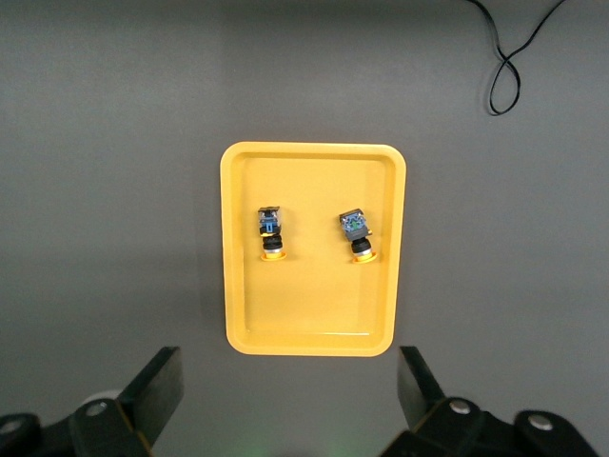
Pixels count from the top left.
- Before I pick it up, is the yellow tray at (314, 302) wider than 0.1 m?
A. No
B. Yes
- B.
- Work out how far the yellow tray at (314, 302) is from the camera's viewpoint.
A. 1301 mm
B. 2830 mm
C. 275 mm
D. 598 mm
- D.
